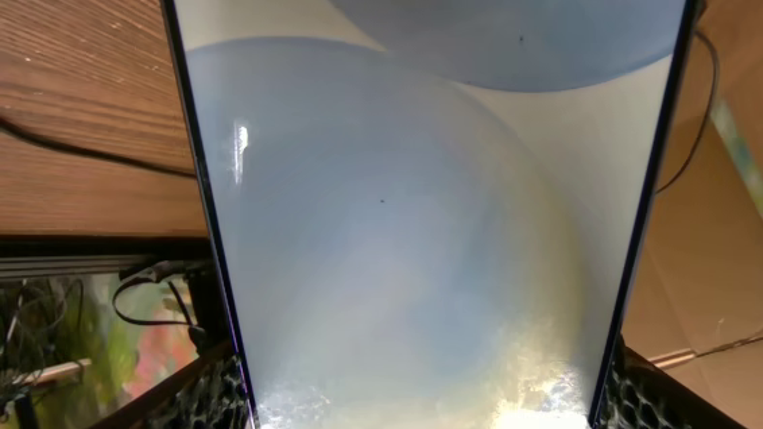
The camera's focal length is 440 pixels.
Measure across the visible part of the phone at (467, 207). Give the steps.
Physical size ≈ 7.5 cm
Opposite edges: (205, 207), (647, 207)
Size in pixels = 647 - 205 = 442 px
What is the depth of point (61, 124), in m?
0.24
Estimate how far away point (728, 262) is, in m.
0.86
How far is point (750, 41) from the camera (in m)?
0.53
